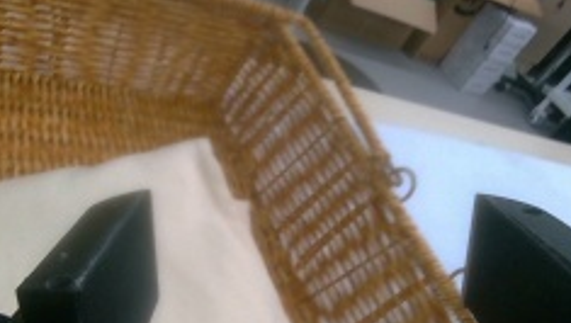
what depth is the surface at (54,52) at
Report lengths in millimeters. approximately 333 millimeters
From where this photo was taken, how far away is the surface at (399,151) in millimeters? approximately 511 millimeters
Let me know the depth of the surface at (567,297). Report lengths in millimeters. approximately 77 millimeters
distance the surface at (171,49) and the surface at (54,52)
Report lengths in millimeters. approximately 76 millimeters
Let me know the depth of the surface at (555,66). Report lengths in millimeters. approximately 3152 millimeters
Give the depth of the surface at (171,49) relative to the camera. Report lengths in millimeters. approximately 368 millimeters
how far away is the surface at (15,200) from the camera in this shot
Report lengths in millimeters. approximately 221 millimeters
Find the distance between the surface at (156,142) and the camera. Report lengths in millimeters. approximately 349 millimeters
